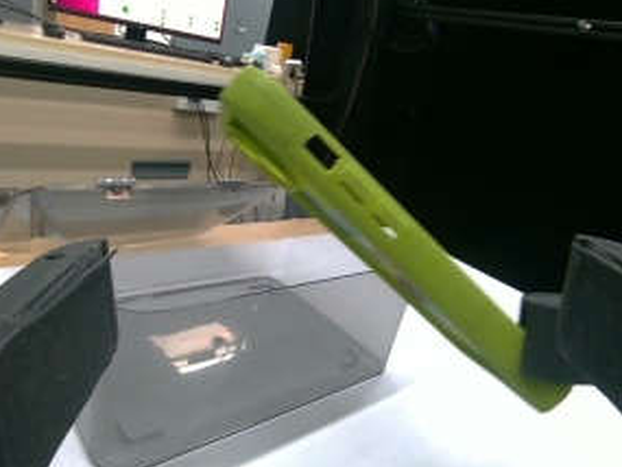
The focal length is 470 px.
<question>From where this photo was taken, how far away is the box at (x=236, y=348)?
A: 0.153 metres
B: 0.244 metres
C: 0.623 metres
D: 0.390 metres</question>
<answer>B</answer>
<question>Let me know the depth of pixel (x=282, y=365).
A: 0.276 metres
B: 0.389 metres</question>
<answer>A</answer>
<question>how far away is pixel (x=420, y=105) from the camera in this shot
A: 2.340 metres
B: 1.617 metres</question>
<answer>B</answer>
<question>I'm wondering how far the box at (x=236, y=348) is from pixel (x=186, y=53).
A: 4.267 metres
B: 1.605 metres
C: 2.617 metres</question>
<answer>B</answer>
